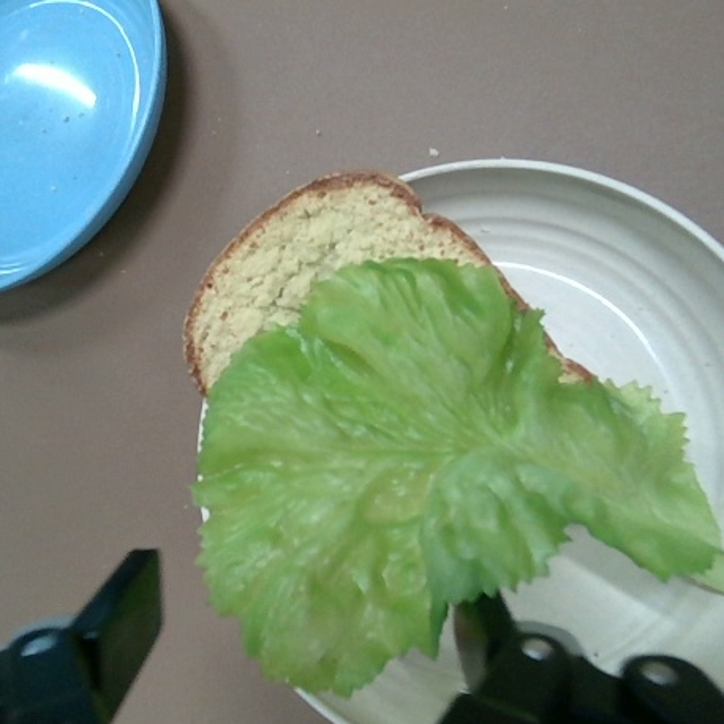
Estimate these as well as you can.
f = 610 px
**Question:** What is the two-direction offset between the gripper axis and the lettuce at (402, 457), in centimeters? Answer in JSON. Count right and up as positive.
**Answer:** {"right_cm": 2.1, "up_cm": 4.2}

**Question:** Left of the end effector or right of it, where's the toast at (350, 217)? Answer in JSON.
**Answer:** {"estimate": "right"}

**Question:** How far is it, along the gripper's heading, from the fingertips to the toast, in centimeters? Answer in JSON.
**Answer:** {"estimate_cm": 5.8}

